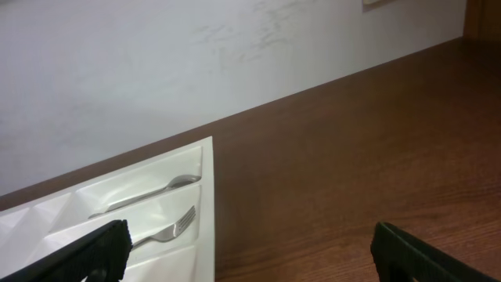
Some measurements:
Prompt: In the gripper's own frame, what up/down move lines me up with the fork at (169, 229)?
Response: 18.8 cm down.

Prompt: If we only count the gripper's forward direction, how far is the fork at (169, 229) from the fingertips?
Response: Approximately 19.5 cm.

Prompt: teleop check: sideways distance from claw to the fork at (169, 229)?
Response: 11.0 cm left.

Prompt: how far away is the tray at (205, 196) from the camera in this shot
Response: Approximately 33.6 cm.

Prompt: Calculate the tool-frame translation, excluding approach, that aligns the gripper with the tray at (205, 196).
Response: 5.8 cm left; 13.6 cm down.

